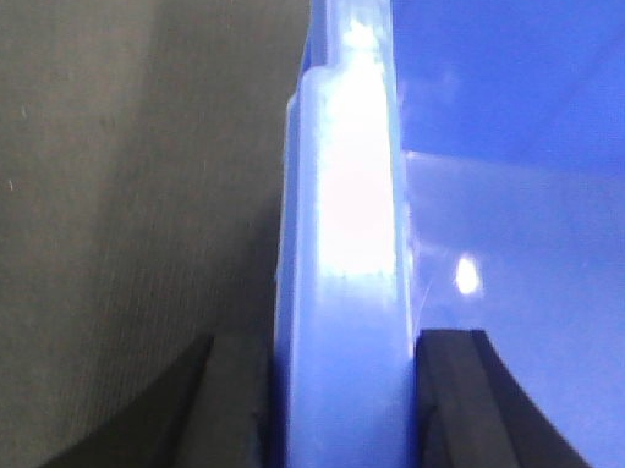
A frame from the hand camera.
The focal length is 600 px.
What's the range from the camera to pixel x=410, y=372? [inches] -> About 4 in
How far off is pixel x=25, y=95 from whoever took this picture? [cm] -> About 37 cm
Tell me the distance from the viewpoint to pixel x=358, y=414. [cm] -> About 10 cm
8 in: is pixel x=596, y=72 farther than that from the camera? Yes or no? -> Yes
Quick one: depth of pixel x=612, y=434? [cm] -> About 29 cm
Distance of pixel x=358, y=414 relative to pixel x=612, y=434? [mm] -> About 248 mm
